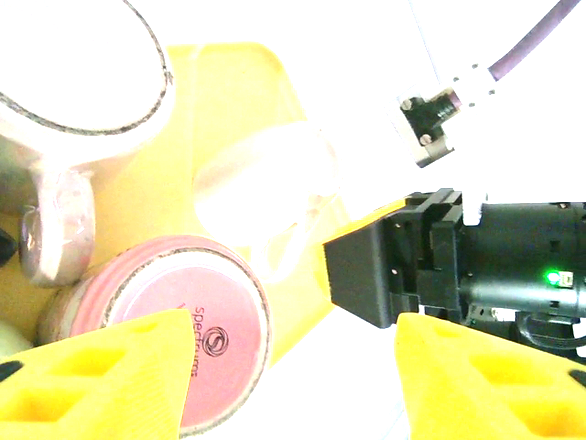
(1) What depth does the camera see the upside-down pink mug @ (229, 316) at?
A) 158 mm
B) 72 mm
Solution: A) 158 mm
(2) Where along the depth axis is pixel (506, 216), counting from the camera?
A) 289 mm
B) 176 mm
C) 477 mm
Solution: B) 176 mm
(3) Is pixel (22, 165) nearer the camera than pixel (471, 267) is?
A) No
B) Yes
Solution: B) Yes
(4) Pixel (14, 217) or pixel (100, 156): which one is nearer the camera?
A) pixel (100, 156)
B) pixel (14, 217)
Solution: A) pixel (100, 156)
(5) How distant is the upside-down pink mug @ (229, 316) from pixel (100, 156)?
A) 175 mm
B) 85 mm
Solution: B) 85 mm
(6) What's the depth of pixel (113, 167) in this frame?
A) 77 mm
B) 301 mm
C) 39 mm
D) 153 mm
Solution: D) 153 mm
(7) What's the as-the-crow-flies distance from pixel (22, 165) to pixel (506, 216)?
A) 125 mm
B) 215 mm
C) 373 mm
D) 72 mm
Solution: B) 215 mm
